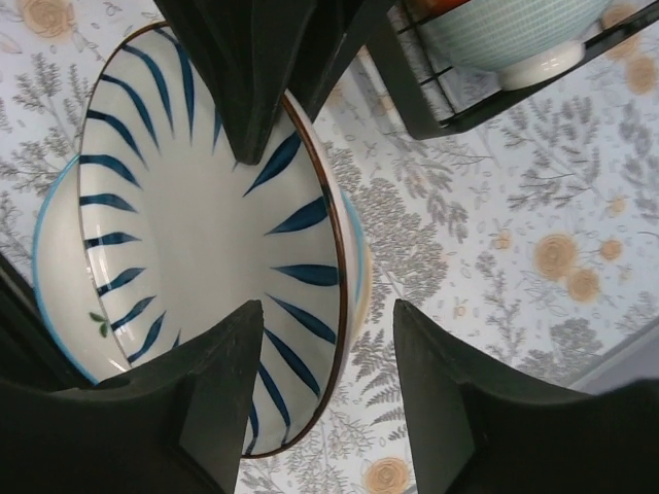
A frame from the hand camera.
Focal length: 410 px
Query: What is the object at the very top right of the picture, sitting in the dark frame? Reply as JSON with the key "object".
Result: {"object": "pale green bowl"}
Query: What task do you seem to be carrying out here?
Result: You seem to be handling dishes, with a tilted plate held at the gripper next to a rack.
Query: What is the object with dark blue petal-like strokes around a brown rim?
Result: It is a white plate, seen tilted at an angle.
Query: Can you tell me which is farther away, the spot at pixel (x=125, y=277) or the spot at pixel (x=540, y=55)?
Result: The spot at pixel (x=125, y=277) is the farther one.
